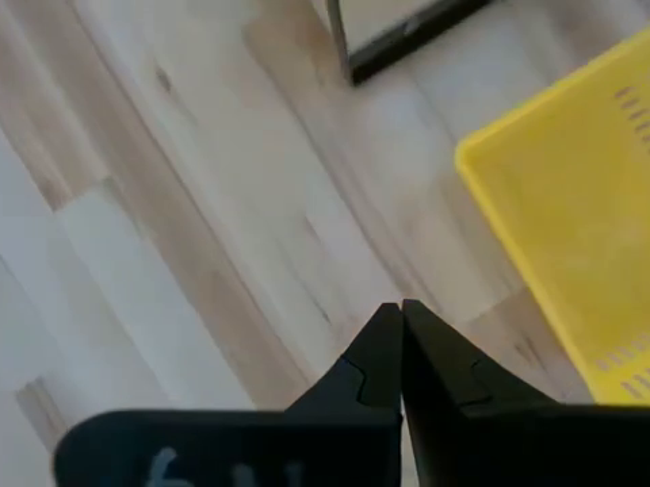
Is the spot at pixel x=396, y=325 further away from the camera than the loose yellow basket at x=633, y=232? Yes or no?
no
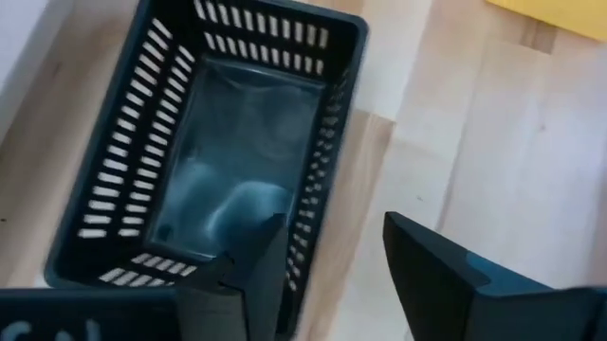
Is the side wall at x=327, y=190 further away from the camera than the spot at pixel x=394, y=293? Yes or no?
no
